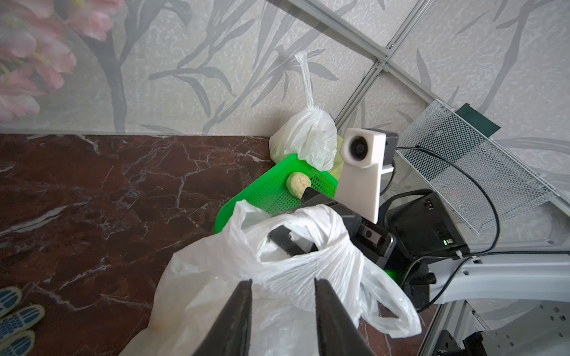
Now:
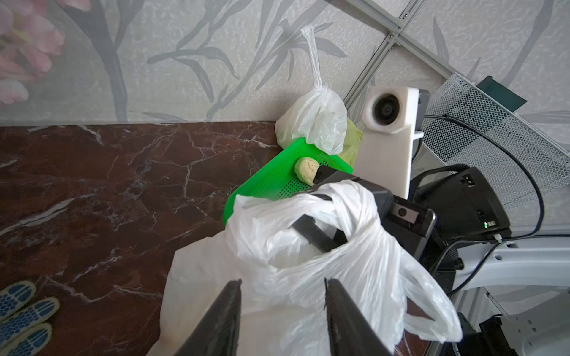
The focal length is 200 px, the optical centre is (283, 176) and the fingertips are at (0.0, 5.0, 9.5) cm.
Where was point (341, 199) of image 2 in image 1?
[313, 221]
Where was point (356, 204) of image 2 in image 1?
[326, 225]
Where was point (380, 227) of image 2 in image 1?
[349, 241]
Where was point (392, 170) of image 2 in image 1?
[363, 197]
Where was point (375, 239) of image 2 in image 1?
[344, 249]
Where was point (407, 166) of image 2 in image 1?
[375, 195]
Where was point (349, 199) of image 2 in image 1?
[320, 221]
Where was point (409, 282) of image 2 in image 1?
[376, 286]
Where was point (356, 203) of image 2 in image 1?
[327, 224]
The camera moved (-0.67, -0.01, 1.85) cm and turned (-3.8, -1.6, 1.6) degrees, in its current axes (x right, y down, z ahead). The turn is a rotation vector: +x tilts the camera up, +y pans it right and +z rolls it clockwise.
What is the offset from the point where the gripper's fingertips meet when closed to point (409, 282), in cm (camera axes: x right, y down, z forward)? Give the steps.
Match in image 1: (376, 286)
Lens distortion: small
With the camera's turn undone = (376, 286) rotated by (3.8, 1.6, -1.6) degrees = (382, 268)
Parallax in x = 382 - 409 = -27 px
Pixels from centre = 382 - 283 = 99 px
Depth = (focal length · move right - pixels from centre · move ahead) / parallax = (200 · (-0.67) - 99 · 1.85) / (-27) = (-134 - 183.15) / (-27) = -317.15 / (-27) = 11.7 cm
Right of the camera ≈ 7.4 cm
Down from the camera ≈ 5.8 cm
Offset = (right, down, depth) - fingertips = (7.4, 5.8, 11.7) - (0.0, 5.0, 9.5) = (7.4, 0.8, 2.2) cm
Between the fingers? no
